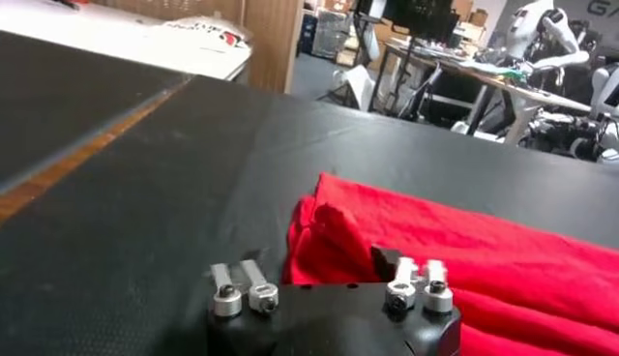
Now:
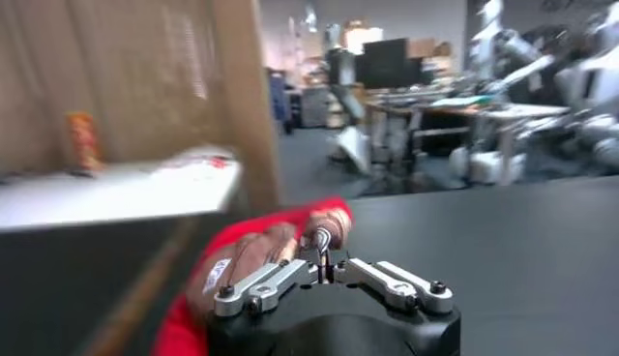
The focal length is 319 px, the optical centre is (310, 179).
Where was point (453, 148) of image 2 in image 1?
[454, 120]
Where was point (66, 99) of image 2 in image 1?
out of view
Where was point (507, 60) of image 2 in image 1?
[541, 45]
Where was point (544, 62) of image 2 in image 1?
[578, 58]
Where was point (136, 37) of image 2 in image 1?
out of view
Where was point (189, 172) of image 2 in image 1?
[195, 38]
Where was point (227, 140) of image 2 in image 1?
[244, 24]
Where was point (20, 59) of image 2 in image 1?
out of view
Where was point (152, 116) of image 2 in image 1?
out of view
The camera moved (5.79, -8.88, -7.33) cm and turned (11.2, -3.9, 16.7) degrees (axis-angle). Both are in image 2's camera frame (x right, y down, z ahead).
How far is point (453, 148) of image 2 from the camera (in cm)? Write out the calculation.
Match in image 1: (454, 120)
Lens distortion: small
Without the rotation = (454, 120) rotated by (-11.2, 3.9, -16.7) degrees = (462, 139)
Shift in x = 462 - 453 = 9 px, too small to triangulate
Depth by eye ~ 399.7 cm
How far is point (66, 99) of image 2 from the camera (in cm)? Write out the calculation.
Match in image 1: out of view, so can't triangulate
Depth by eye ~ 133.7 cm
